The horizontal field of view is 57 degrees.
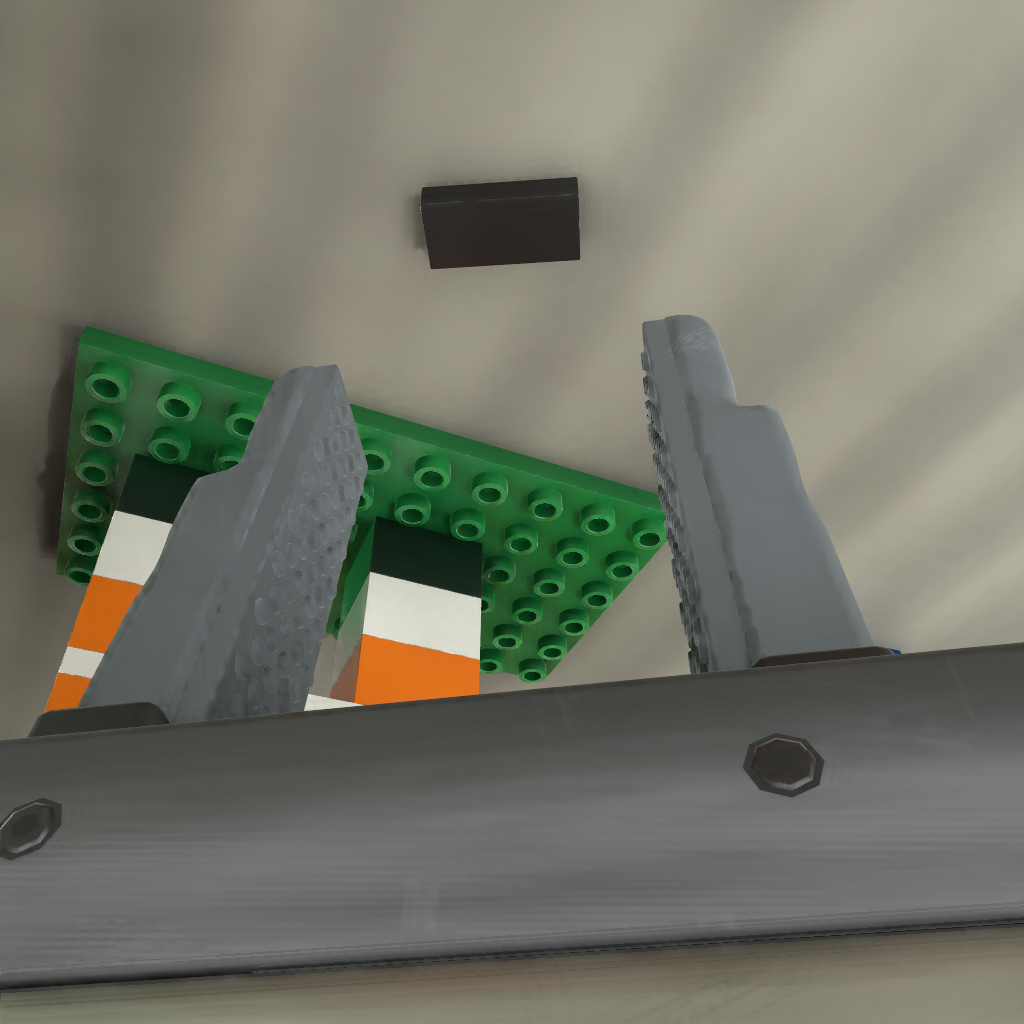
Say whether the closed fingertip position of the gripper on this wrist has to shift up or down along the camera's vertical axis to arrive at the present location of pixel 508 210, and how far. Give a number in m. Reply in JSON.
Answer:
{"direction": "up", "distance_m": 0.042}

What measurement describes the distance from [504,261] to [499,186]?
0.050 feet

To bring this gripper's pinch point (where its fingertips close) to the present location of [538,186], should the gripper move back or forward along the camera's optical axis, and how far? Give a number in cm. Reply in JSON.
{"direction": "forward", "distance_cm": 3.8}

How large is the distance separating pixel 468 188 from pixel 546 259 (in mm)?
21

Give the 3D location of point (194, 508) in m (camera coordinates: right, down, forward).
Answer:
(-0.040, 0.000, 0.119)

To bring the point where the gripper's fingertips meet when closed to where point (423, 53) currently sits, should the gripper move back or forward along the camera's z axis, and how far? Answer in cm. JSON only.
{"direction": "forward", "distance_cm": 2.1}

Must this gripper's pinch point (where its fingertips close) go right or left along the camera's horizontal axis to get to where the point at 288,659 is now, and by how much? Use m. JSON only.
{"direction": "left", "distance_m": 0.024}

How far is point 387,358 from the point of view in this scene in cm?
22.7

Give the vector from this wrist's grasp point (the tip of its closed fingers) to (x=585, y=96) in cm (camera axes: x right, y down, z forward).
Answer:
(1.6, -6.0, 2.7)

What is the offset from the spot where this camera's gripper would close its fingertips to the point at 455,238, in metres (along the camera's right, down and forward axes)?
(-0.009, -0.038, 0.043)

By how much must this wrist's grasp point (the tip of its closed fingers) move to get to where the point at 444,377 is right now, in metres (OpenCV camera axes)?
(-0.014, -0.015, 0.080)

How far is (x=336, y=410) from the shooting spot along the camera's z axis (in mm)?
143

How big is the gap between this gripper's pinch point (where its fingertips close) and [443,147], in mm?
65

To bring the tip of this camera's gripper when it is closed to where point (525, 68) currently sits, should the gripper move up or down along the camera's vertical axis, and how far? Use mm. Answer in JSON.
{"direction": "up", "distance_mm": 63}

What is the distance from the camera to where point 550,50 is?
0.565 feet

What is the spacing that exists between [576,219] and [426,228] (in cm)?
3.0

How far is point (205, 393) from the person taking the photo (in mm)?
227

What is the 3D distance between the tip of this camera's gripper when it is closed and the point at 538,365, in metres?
0.080

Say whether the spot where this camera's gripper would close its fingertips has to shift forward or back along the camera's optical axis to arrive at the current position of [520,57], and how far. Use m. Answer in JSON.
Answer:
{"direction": "forward", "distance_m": 0.022}

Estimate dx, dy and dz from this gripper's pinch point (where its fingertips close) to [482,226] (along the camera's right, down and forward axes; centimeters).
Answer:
(-0.4, -4.0, 4.1)
